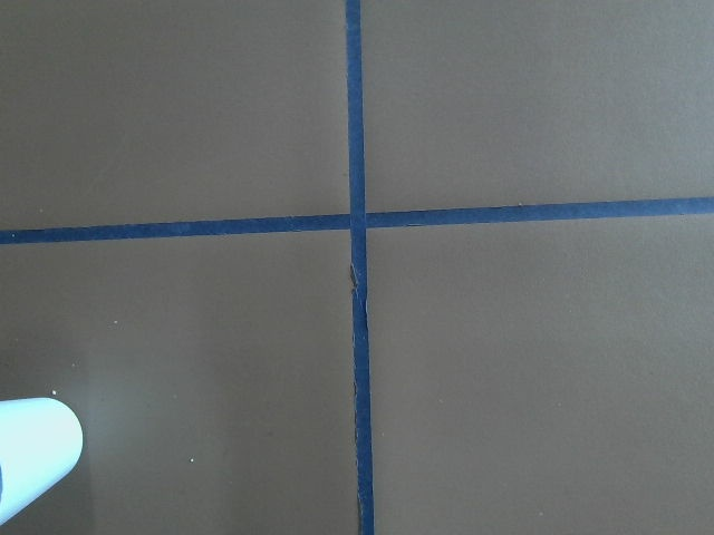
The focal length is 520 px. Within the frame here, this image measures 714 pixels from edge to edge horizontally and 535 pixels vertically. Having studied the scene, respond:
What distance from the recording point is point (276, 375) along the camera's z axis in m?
0.343

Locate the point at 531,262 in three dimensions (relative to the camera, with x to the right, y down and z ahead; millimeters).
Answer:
(111, -2, 329)

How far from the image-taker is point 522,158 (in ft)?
1.089

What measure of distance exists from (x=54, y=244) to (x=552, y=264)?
33.9 centimetres

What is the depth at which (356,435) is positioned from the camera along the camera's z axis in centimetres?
33.6

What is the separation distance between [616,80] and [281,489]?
13.47 inches

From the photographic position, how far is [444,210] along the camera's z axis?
1.101 feet

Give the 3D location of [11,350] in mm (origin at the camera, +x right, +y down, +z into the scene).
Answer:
(-244, 60, 362)

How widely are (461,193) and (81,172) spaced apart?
262 millimetres

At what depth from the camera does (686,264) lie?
1.051 ft

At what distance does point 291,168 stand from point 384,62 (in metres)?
0.093

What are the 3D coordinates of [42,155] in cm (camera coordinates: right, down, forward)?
(-22.3, -7.8, 36.4)

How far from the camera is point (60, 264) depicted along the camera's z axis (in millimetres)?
360

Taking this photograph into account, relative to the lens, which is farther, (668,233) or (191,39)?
(191,39)

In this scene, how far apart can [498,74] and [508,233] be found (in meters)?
0.104

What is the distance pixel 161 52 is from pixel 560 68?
0.269m

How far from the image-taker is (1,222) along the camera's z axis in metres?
0.366

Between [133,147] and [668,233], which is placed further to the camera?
[133,147]

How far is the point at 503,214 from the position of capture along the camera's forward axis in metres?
0.332

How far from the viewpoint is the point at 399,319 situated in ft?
1.103
